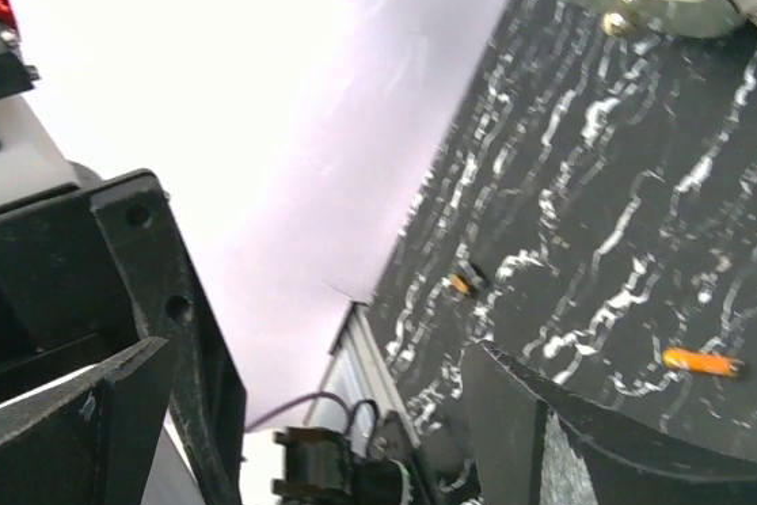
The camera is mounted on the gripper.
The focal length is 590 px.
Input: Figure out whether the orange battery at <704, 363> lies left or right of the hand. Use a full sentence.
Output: Compared with the jaws, the orange battery at <704, 363> is off to the right.
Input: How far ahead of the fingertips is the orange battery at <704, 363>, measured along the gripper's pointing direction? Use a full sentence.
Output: The gripper's remaining advance to be level with the orange battery at <704, 363> is 3.7 inches.
